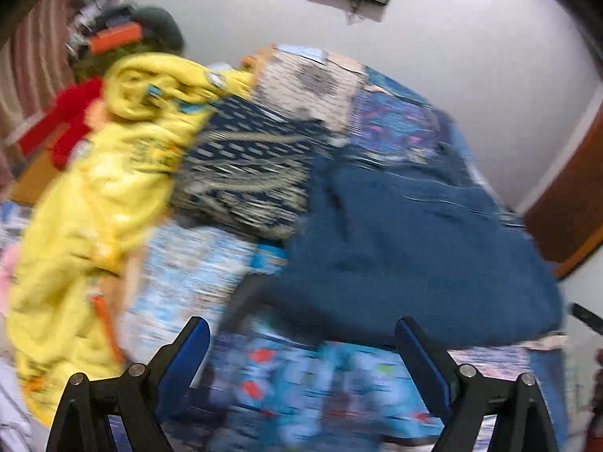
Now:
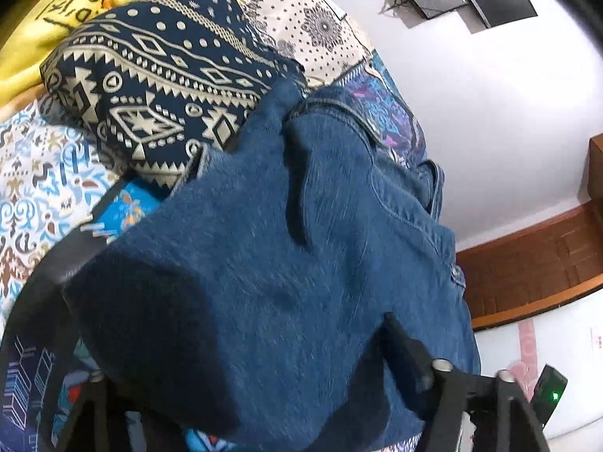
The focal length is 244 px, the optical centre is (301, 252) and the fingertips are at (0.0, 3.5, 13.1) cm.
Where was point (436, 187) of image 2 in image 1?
[452, 161]
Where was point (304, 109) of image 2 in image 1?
[331, 170]
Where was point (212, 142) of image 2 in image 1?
[298, 209]
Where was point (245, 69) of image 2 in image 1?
[289, 153]
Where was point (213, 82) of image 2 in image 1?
[277, 173]
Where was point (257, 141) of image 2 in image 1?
[319, 201]
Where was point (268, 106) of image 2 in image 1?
[316, 176]
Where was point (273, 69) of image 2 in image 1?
[305, 142]
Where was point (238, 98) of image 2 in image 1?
[297, 176]
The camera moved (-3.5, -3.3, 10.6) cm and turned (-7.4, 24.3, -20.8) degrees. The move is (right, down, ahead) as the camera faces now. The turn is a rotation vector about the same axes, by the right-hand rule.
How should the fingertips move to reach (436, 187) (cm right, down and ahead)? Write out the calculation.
Same point in image 1: (452, 161)
Lens distortion: too large to triangulate
Depth by eye ≈ 25.6 cm
Right of the camera ≈ 16.3 cm
Down from the camera ≈ -7.9 cm
From the fingertips = (right, down, depth) − fingertips = (16.3, -7.9, 25.6) − (0.0, 3.5, 13.1) = (16.3, -11.4, 12.5) cm
Between the fingers? no
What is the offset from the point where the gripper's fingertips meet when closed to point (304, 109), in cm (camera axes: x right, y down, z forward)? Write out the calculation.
Same point in image 1: (331, 170)
Lens distortion: too large to triangulate
Depth by eye ≈ 13.3 cm
Right of the camera ≈ 0.2 cm
Down from the camera ≈ -8.9 cm
From the fingertips = (right, down, depth) − fingertips = (0.2, -8.9, 13.3) − (0.0, 3.5, 13.1) = (0.2, -12.4, 0.2) cm
Between the fingers? no
